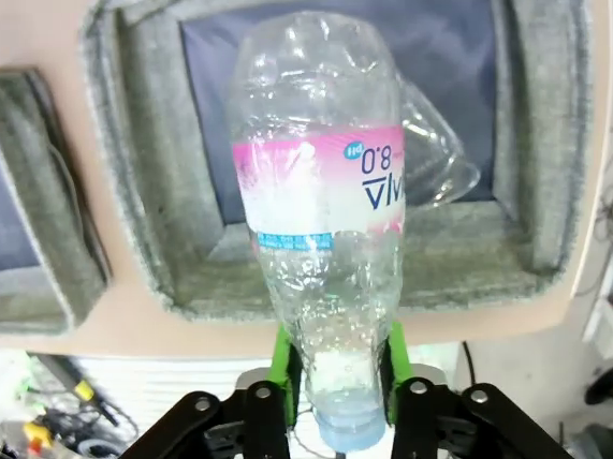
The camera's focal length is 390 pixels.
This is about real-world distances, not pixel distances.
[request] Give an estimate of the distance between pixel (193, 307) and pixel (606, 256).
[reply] ~166.8 cm
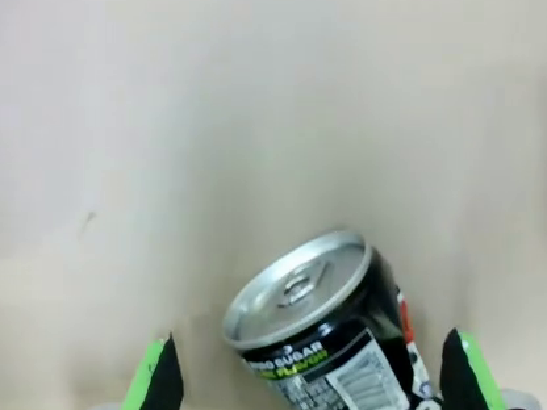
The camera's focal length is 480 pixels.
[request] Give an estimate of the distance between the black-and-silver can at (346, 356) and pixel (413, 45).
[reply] ~11.2 cm
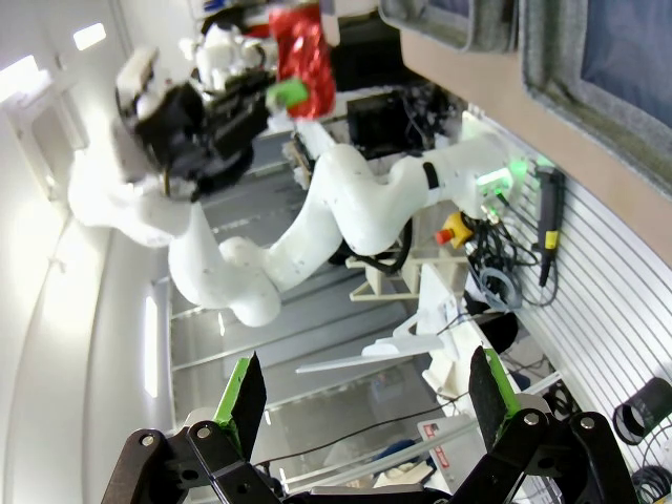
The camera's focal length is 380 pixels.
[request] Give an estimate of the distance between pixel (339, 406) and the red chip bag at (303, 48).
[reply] ~305.3 cm
